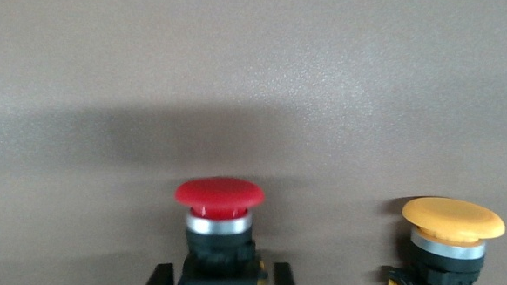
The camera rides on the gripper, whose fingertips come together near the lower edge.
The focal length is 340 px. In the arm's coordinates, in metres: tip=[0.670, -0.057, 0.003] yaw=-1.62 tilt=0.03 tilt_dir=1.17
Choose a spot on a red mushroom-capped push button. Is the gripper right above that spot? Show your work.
Red mushroom-capped push button: pixel (219, 247)
Spot straight below the gripper: (222, 280)
Gap right in the picture ≈ 0.002 m
Gap up in the picture ≈ 0.026 m
Picture right, in the arm's axes = (cos(yaw), sin(yaw)) = (cos(-1.62), sin(-1.62)) = (-0.049, -0.999)
Picture up, in the arm's axes = (-sin(yaw), cos(yaw)) = (0.999, -0.049)
Move = gap right · picture right + gap up · picture up = 0.002 · (-0.049, -0.999) + 0.026 · (0.999, -0.049) = (0.026, -0.003) m
New position = tip + move = (0.670, -0.057) + (0.026, -0.003) = (0.696, -0.060) m
Length of the move = √(0.026² + (-0.003)²) = 0.026 m
Lined up (within 0.02 m)? 0.026 ≥ 0.02, so no
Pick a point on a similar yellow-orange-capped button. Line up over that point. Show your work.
Similar yellow-orange-capped button: pixel (450, 265)
Spot straight below the gripper: (222, 280)
Gap right in the picture ≈ 0.097 m
Gap up in the picture ≈ 0.017 m
Picture right, in the arm's axes = (cos(yaw), sin(yaw)) = (cos(-1.62), sin(-1.62)) = (-0.049, -0.999)
Picture up, in the arm's axes = (-sin(yaw), cos(yaw)) = (0.999, -0.049)
Move = gap right · picture right + gap up · picture up = 0.097 · (-0.049, -0.999) + 0.017 · (0.999, -0.049) = (0.012, -0.098) m
New position = tip + move = (0.670, -0.057) + (0.012, -0.098) = (0.682, -0.155) m
Length of the move = √(0.012² + (-0.098)²) = 0.099 m
Lined up to begin with (within 0.02 m)? 0.099 ≥ 0.02, so no
